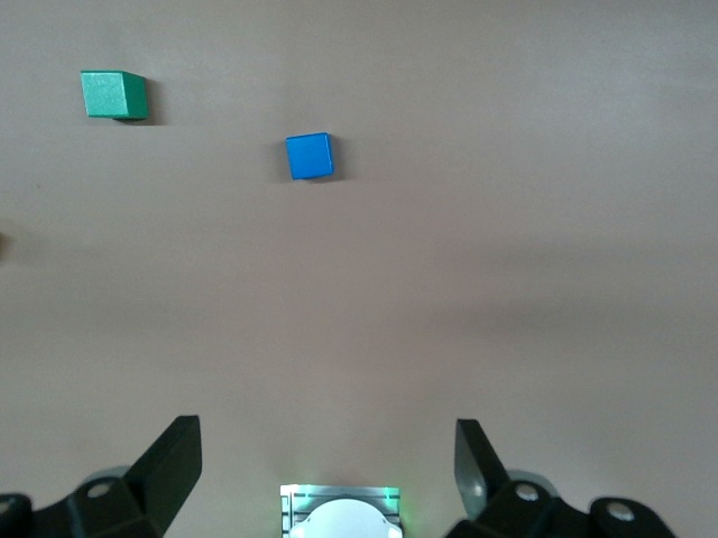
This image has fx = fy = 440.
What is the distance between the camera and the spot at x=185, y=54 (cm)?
52.6 centimetres
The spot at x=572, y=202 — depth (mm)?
579 millimetres
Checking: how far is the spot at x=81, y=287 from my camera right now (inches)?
24.0 inches
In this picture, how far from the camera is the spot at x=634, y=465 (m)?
0.701 metres
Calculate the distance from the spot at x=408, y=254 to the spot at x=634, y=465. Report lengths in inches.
20.5 inches
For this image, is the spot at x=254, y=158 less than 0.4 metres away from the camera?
nope
